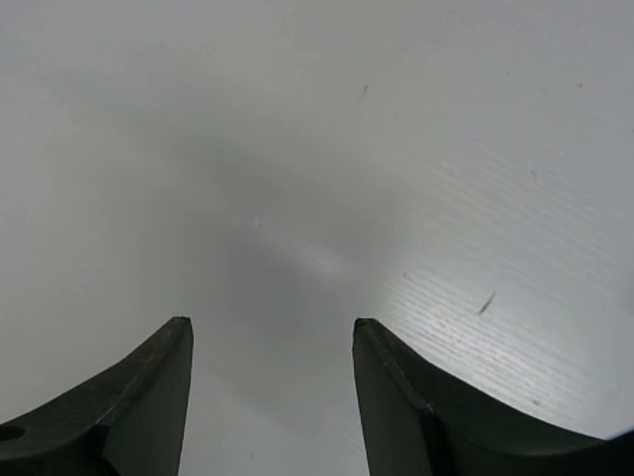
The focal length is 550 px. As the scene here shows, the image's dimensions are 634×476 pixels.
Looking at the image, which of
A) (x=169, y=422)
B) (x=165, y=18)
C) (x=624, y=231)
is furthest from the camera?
(x=165, y=18)

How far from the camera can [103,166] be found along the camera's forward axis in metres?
0.314

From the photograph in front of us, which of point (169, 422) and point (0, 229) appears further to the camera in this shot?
point (0, 229)

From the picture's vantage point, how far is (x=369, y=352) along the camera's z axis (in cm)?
12.3

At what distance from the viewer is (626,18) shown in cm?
29.8

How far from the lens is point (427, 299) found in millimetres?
299

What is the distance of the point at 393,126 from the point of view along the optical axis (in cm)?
30.4

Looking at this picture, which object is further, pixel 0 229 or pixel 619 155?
pixel 0 229

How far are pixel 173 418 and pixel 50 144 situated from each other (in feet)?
0.833

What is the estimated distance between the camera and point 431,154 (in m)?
0.302

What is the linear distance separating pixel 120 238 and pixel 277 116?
0.375 ft

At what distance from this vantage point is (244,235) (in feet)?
1.007

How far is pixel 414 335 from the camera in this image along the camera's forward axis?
0.299 m

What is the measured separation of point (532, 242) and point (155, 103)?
0.223 meters

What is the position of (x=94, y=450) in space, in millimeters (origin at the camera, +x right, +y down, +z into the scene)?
(-28, 27, 67)

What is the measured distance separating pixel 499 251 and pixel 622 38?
0.128 m

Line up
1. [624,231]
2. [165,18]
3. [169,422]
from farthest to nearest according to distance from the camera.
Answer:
[165,18]
[624,231]
[169,422]

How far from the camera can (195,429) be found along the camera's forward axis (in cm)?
30.4

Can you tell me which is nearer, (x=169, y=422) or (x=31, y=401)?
(x=169, y=422)

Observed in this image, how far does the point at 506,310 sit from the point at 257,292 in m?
0.134

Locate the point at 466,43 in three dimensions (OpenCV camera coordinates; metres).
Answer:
(0.080, -0.105, 0.303)

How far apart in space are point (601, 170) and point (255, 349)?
0.680ft

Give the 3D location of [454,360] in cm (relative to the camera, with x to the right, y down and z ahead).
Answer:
(7.4, 6.6, 29.7)
